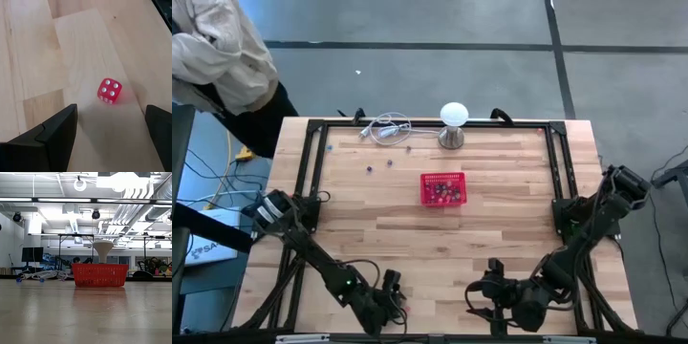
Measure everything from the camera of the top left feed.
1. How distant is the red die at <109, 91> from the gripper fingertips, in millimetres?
19 millimetres
